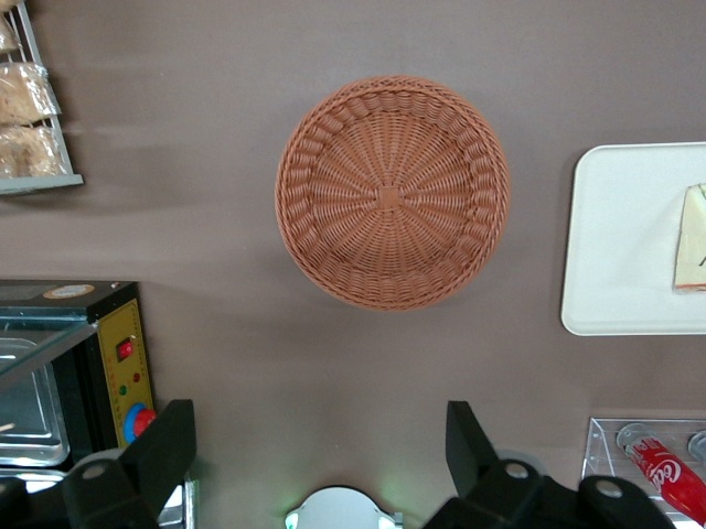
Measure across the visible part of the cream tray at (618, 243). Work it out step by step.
Physical span ~ 26.7 cm
Edges: (633, 144), (633, 334)
Span in the image = 334 - 144 = 190 px
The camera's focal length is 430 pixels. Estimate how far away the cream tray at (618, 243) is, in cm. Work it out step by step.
Distance from the camera = focal length * physical span / span in the image = 430 * 26.7 / 190 = 60.4 cm
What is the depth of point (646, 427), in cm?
65.2
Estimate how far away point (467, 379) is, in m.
0.656
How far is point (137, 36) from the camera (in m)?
0.556
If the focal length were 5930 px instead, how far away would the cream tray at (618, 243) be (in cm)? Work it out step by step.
Distance from the camera = focal length * physical span / span in the image = 5930 * 26.7 / 190 = 833.3 cm
